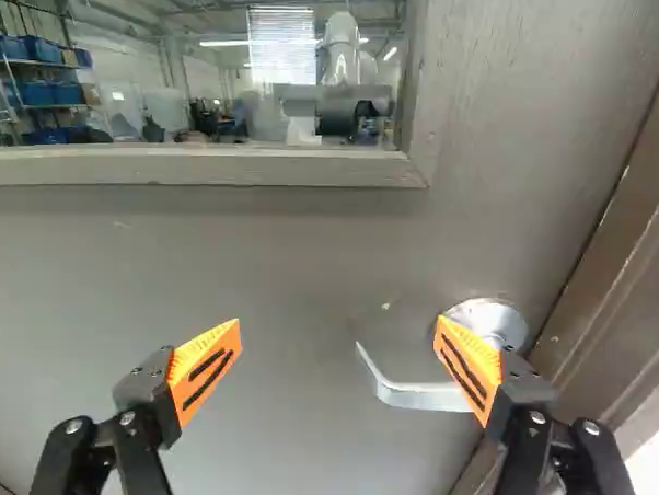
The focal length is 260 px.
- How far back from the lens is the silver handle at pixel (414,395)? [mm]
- Approximately 184 mm.
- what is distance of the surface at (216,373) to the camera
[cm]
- Roughly 15.3 cm from the viewpoint.
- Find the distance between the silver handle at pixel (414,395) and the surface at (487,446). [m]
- 0.212 m
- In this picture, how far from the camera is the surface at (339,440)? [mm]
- Looks like 317 mm.
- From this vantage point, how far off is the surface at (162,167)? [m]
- About 0.178 m.
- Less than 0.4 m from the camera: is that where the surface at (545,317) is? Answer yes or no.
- Yes.
